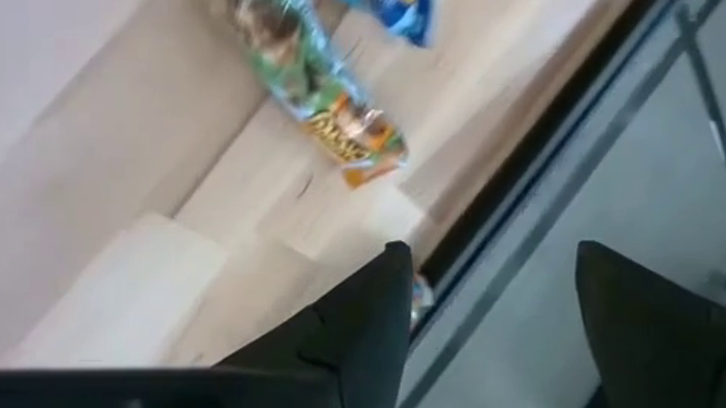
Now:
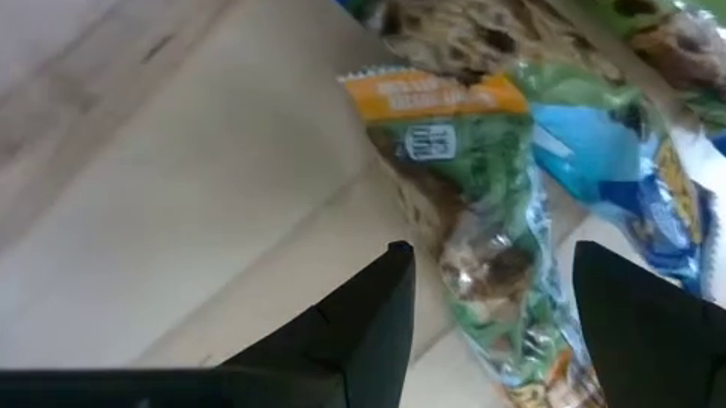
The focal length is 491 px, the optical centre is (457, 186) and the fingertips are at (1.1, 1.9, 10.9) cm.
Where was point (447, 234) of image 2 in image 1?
[231, 2]
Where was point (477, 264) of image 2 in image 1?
[260, 24]
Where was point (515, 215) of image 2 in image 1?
out of view
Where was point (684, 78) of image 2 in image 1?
out of view
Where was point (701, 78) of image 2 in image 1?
out of view
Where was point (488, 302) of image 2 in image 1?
[274, 52]
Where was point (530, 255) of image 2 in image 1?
[297, 19]
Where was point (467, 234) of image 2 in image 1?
[245, 1]
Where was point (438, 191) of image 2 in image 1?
out of view
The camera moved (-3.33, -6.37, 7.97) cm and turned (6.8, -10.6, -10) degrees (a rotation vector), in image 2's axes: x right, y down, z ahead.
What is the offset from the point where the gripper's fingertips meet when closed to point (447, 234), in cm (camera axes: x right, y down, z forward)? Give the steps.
Match in image 1: (231, 2)
Lens distortion: small
Without the rotation = (231, 2) rotated by (-6.8, 10.6, 10) degrees = (366, 49)
Disparity in y = 49 − 234 = -185 px
Pixels from centre = 49 − 186 = -137 px
Depth = (focal length × move down − pixels from centre × move ahead) / disparity = (491 × (-6.37) − (-137) × 7.97) / (-185) = (-3127.67 − (-1091.89)) / (-185) = -2035.78 / (-185) = 11.0 cm
Right of the camera = (x − centre x) × depth / focal length = (447 − 457) × 11.0 / 491 = -0.2 cm
Down from the camera = (y − centre y) × depth / focal length = (234 − 186) × 11.0 / 491 = 1.1 cm
Offset = (right, down, depth) − fingertips = (-0.2, 1.1, 11.0) − (1.1, 1.9, 10.9) = (-1.3, -0.8, 0.1) cm
Is that point where the fingertips would close? yes
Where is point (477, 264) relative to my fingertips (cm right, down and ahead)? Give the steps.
Match in image 1: (260, 24)
Lens distortion: small
Without the rotation = (260, 24) rotated by (-6.8, 10.6, 10) degrees = (387, 71)
Disparity in y = 71 − 264 = -193 px
Pixels from centre = 71 − 186 = -115 px
Depth = (focal length × move down − pixels from centre × move ahead) / disparity = (491 × (-6.37) − (-115) × 7.97) / (-193) = (-3127.67 − (-916.55)) / (-193) = -2211.12 / (-193) = 11.5 cm
Right of the camera = (x − centre x) × depth / focal length = (477 − 457) × 11.5 / 491 = 0.5 cm
Down from the camera = (y − centre y) × depth / focal length = (264 − 186) × 11.5 / 491 = 1.8 cm
Offset = (right, down, depth) − fingertips = (0.5, 1.8, 11.5) − (1.1, 1.9, 10.9) = (-0.6, -0.1, 0.6) cm
Is that point where the fingertips would close? maybe
